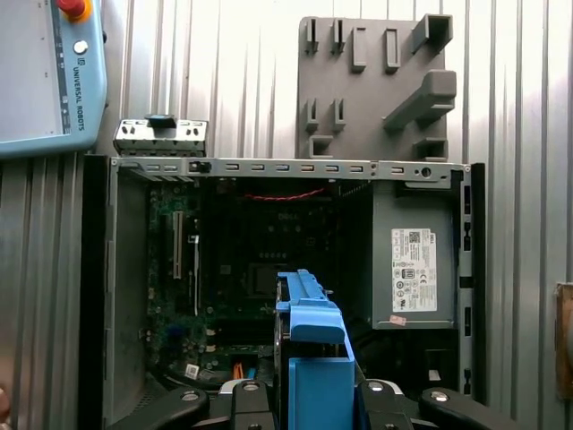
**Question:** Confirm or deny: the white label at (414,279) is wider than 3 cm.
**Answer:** Yes.

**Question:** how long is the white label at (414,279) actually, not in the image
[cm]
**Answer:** It comes to about 7.7 cm.

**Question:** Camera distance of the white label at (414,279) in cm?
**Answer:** About 33.0 cm from the camera.

